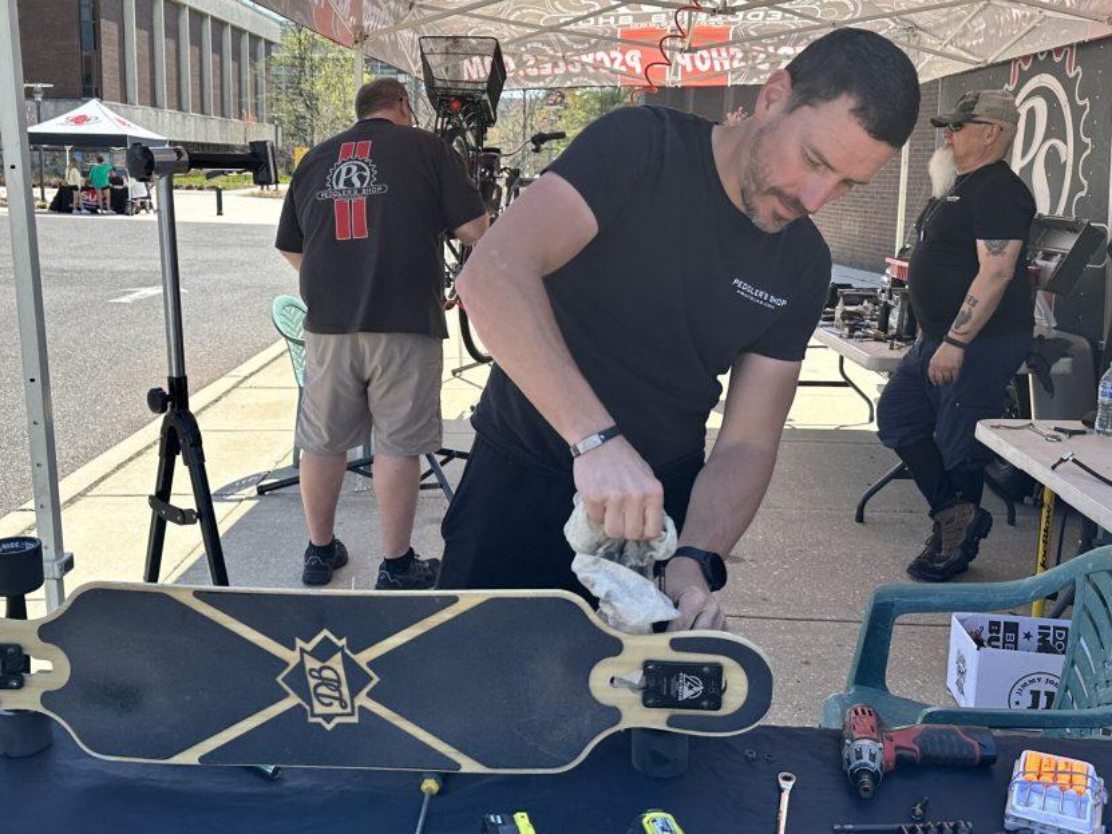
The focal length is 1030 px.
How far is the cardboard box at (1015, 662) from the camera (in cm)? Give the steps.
Opposite edges: (946, 659), (1065, 659)
Real size ≈ 30.8 cm
Size in the image = 1065 - 946 = 119 px
Distance = focal length × real size / size in the image = 1030 × 30.8 / 119 = 266.6 cm
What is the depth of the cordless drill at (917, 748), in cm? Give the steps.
Opposite edges: (844, 773), (991, 734)
Real size ≈ 21.4 cm
Size in the image = √((991 - 844)² + (773 - 734)²) = 152 px
Distance = focal length × real size / size in the image = 1030 × 21.4 / 152 = 145.0 cm
